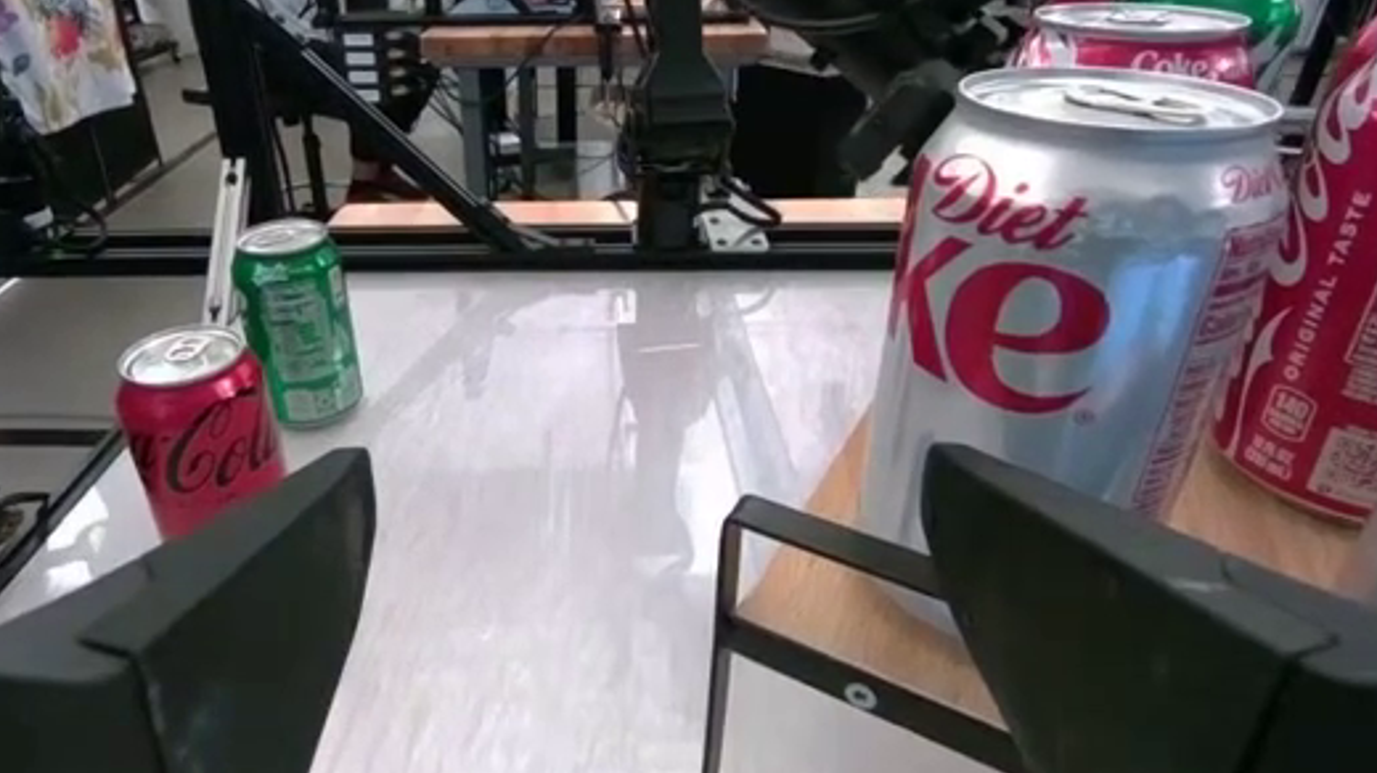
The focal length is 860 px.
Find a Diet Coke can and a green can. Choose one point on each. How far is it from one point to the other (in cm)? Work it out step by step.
Diet Coke can: at (1094, 221), depth ≈ 14.6 cm
Green can: at (289, 276), depth ≈ 51.2 cm
Gap in the image plane ≈ 26.4 cm
Depth gap = 51.2 − 14.6 = 36.6 cm
Distance = √(gap in the image plane² + depth gap²) = √(26.4² + 36.6²) = 45.1 cm
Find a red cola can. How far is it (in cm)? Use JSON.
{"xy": [1325, 390], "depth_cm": 22.6}
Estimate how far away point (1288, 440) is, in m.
0.238
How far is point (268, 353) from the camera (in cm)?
53.8
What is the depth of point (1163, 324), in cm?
15.1
